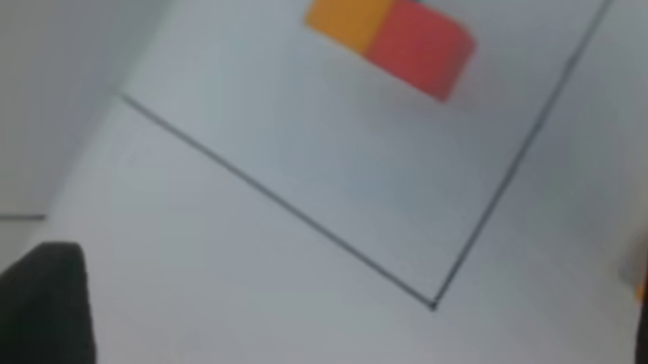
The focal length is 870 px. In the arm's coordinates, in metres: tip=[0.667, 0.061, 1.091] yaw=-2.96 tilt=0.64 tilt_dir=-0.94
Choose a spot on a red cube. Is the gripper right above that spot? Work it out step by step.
Red cube: at (419, 46)
Going straight down, the gripper lands at: (563, 221)
Gap right in the image: about -0.065 m
Gap up in the image: about 0.089 m
Image right, in the arm's axes = (cos(yaw), sin(yaw)) = (cos(-2.96), sin(-2.96)) = (-0.984, -0.181)
Image up, in the arm's axes = (-sin(yaw), cos(yaw)) = (0.181, -0.984)
Move = gap right * image right + gap up * image up = -0.065 * (-0.984, -0.181) + 0.089 * (0.181, -0.984) = (0.080, -0.076) m
Target = tip + move = (0.667, 0.061) + (0.080, -0.076) = (0.747, -0.015) m
Length of the move = sqrt(0.080^2 + (-0.076)^2) = 0.110 m
Lined up (within 0.02 m)? 0.110 >= 0.02, so no
